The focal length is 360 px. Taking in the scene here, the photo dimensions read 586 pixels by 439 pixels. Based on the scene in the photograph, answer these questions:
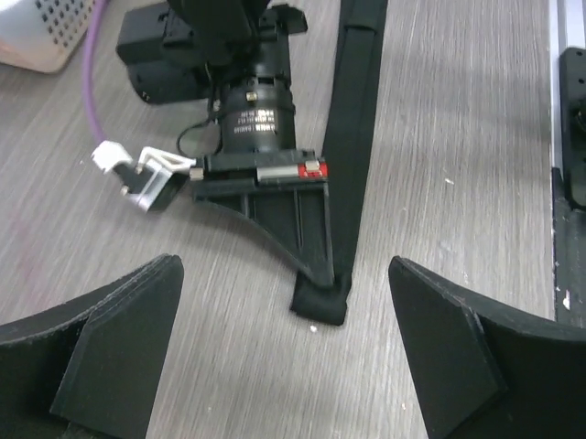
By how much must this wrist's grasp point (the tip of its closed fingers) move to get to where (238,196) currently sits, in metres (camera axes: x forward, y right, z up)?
(0.111, -0.037, 0.037)

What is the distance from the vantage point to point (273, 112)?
0.255m

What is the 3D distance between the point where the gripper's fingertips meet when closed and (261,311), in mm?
148

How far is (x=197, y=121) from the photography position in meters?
0.354

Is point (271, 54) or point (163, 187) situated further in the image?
point (163, 187)

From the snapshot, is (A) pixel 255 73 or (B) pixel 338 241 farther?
(B) pixel 338 241

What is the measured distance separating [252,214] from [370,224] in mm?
111

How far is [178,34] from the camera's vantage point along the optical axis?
238mm

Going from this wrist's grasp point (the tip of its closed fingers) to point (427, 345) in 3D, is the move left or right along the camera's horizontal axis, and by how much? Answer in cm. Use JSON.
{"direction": "right", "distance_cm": 4.5}

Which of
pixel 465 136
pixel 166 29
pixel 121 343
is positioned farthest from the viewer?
pixel 465 136

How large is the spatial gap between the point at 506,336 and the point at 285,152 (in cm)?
19.3

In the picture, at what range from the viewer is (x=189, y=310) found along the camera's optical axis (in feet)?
0.931

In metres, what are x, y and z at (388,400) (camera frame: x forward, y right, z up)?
(0.263, 0.070, -0.132)

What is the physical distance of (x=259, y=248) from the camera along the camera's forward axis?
30.5 cm

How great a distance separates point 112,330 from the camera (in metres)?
0.092

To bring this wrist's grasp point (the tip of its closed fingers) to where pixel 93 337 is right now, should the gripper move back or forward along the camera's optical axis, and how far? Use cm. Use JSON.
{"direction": "back", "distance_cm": 6.6}

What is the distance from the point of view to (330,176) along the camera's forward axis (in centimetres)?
32.5

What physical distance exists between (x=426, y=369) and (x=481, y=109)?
0.340 m

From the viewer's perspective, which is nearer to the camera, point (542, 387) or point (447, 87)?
point (542, 387)

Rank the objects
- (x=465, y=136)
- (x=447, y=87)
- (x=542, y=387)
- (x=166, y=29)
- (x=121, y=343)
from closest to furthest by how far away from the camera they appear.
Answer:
(x=542, y=387), (x=121, y=343), (x=166, y=29), (x=465, y=136), (x=447, y=87)

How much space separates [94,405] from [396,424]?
9.24 inches

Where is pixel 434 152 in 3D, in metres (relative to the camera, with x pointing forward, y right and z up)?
(0.347, 0.136, 0.067)

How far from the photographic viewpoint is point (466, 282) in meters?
0.298

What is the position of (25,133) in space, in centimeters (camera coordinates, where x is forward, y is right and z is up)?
(34.3, -25.9, 8.5)

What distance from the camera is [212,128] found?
35.1 cm

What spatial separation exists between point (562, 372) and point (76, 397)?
93 mm

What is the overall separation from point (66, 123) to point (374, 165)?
0.993ft
